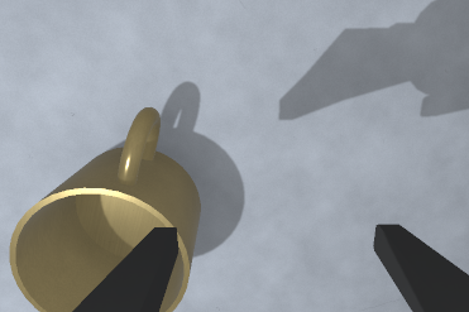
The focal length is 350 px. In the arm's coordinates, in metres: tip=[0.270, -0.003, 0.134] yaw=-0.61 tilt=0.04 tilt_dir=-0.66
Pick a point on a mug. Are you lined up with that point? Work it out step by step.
Mug: at (104, 224)
Going straight down, the gripper lands at: (253, 144)
Error right in the picture: about -0.111 m
Error up in the picture: about -0.057 m
Picture right, in the arm's axes = (cos(yaw), sin(yaw)) = (cos(-0.61), sin(-0.61)) = (0.820, -0.573)
Picture up, in the arm's axes = (-sin(yaw), cos(yaw)) = (0.573, 0.820)
Move = error right * picture right + error up * picture up = -0.111 * (0.820, -0.573) + (-0.057) * (0.573, 0.820) = (-0.124, 0.017) m
Goal = tip + move = (0.270, -0.003) + (-0.124, 0.017) = (0.146, 0.014) m
Distance to move = sqrt((-0.124)^2 + 0.017^2) = 0.125 m
Lined up (within 0.02 m)? 0.125 >= 0.02, so no
